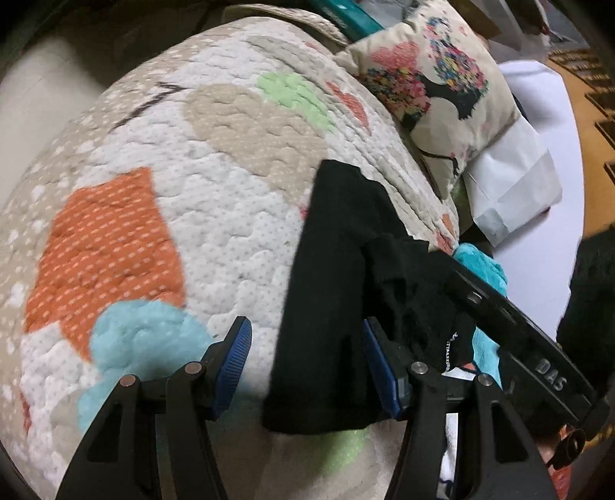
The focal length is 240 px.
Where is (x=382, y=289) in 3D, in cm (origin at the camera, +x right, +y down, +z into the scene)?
(5.1, 2.1, 15.4)

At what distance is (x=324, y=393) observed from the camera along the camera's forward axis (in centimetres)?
12.3

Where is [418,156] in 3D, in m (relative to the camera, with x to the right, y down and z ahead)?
(0.224, -0.206, 0.407)

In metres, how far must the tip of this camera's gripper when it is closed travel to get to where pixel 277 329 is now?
0.02

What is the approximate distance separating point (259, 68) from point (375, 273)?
8.54 inches

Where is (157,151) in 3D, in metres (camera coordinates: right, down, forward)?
(-0.084, -0.060, 0.104)

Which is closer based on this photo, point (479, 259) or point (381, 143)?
point (381, 143)

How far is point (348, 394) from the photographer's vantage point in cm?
12.7

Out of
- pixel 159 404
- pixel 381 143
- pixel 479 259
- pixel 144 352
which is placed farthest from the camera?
pixel 479 259

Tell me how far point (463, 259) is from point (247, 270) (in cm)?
41.9

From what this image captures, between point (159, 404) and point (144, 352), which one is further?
point (144, 352)

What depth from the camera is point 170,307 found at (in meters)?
0.10

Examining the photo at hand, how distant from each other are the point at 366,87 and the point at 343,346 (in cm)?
41.3

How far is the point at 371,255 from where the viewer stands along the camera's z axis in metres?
0.17

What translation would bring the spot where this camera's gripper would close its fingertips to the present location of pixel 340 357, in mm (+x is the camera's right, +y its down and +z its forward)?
(21, 26, 5)

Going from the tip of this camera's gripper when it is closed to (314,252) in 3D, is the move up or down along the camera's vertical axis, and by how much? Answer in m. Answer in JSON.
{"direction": "up", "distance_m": 0.039}

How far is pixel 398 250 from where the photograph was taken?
163 mm

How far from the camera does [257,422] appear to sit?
107mm

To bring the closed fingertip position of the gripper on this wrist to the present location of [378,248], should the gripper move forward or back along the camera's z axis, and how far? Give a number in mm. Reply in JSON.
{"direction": "forward", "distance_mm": 36}

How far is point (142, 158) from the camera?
0.10m

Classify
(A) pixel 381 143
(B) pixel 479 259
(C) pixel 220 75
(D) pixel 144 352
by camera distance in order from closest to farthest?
(D) pixel 144 352, (C) pixel 220 75, (A) pixel 381 143, (B) pixel 479 259

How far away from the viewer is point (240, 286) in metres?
0.12

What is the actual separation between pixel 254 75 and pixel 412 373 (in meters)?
0.24

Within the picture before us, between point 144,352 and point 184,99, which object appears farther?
point 184,99

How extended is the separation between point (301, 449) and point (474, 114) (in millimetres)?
570

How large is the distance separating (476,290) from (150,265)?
0.18 m

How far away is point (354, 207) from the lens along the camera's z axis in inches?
7.23
